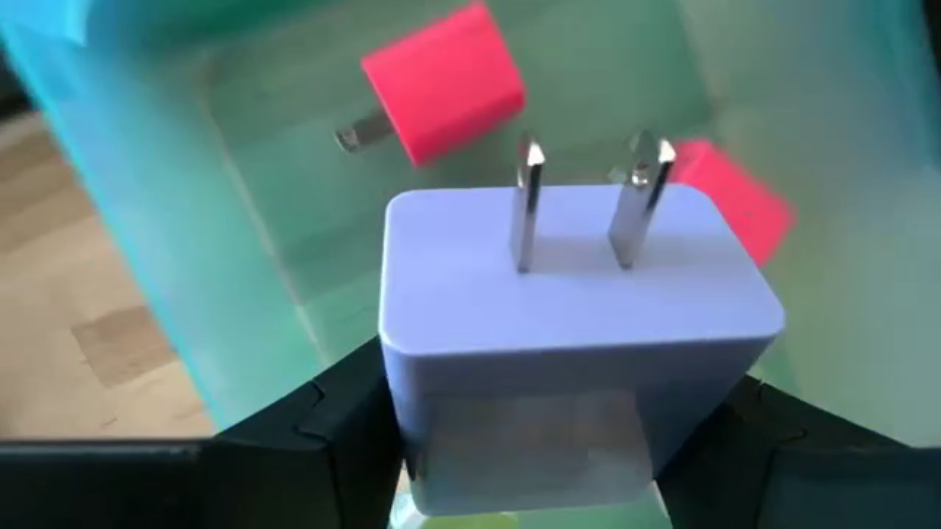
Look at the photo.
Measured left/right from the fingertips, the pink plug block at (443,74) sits 1.9 centimetres to the left.
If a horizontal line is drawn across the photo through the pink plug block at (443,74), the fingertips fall below it.
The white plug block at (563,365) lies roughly 5.4 centimetres from the fingertips.
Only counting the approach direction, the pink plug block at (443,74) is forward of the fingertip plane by 5.5 centimetres.
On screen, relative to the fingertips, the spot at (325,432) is lower.
